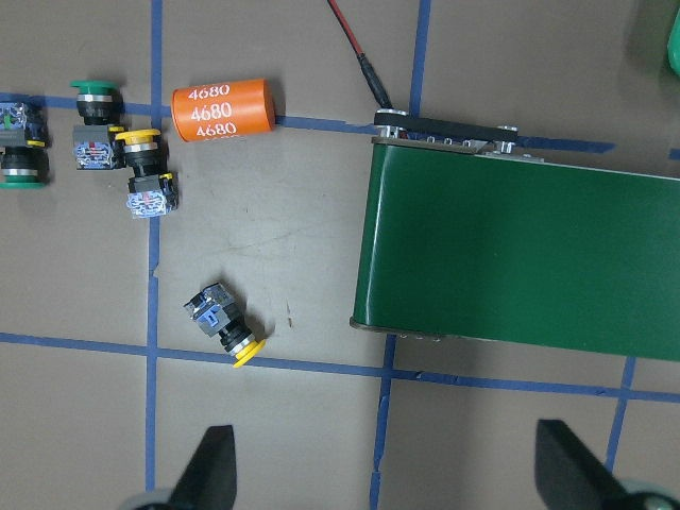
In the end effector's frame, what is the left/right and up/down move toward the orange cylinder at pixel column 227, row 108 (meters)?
Left by 0.111 meters, up by 0.152 meters
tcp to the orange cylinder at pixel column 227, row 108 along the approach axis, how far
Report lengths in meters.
0.272 meters
